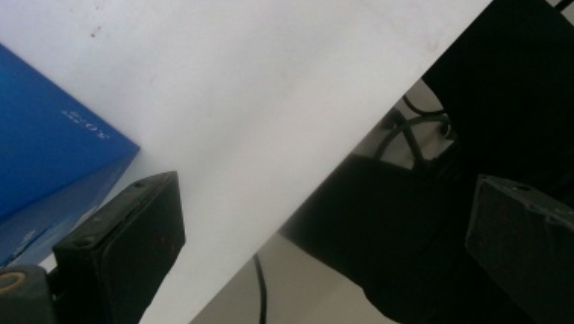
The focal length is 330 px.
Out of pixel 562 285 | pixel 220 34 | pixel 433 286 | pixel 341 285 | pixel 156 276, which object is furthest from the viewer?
pixel 341 285

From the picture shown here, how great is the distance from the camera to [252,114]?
10.36 inches

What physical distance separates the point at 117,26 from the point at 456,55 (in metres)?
0.416

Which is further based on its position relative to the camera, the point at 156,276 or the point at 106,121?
the point at 106,121

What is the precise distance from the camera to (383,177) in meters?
0.429

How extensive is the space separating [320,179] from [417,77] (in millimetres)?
116

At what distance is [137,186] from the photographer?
89 mm

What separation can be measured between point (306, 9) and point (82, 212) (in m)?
0.218

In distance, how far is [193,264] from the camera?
0.289m

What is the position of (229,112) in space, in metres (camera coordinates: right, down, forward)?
(-0.045, -0.039, 0.261)

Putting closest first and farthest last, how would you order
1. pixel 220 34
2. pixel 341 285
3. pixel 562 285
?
pixel 562 285, pixel 220 34, pixel 341 285

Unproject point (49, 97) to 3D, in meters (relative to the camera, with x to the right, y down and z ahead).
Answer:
(-0.160, -0.043, 0.222)

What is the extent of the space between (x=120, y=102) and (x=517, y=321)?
1.455 ft

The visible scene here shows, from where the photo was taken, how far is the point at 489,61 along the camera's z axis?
0.418 metres

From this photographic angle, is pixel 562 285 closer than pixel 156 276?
Yes

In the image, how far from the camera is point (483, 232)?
87 millimetres

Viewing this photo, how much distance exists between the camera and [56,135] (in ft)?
0.634

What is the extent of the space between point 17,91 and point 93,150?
56mm

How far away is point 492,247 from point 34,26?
304mm

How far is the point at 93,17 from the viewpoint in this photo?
9.39 inches

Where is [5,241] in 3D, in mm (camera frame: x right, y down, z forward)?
(-119, 33, 138)

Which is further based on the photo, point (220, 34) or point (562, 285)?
point (220, 34)

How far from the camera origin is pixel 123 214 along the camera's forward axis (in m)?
0.073
